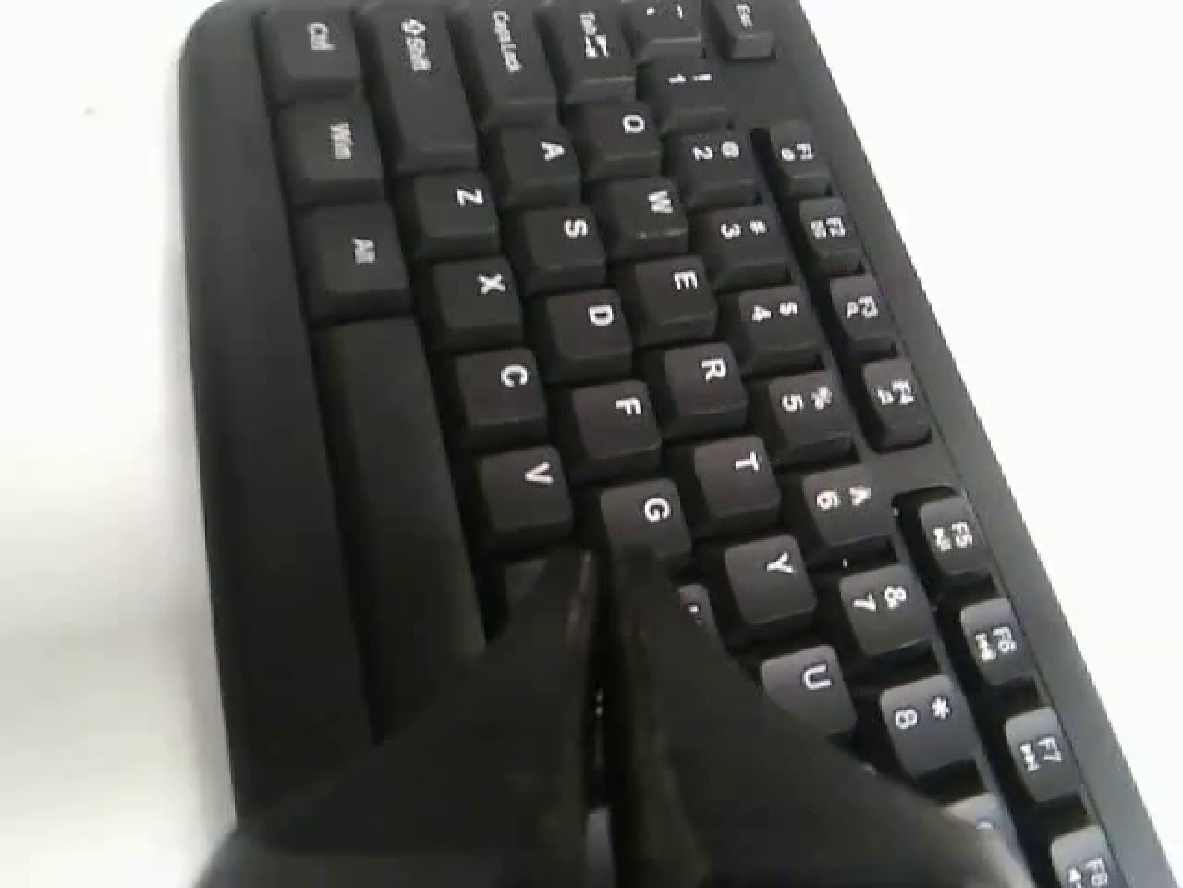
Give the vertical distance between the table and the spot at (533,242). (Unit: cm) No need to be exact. About 2cm
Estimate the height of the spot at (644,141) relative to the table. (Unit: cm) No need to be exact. About 2cm
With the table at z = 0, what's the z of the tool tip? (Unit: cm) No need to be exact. About 5cm
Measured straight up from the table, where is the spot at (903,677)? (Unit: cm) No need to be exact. About 2cm
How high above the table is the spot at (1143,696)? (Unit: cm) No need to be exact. About 0cm
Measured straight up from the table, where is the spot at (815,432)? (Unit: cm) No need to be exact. About 2cm
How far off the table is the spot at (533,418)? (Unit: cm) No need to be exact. About 2cm
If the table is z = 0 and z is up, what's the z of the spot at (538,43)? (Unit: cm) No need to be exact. About 2cm
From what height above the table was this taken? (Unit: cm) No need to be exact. About 17cm
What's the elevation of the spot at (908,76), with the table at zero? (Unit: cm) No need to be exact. About 0cm
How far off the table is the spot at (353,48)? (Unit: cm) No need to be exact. About 2cm
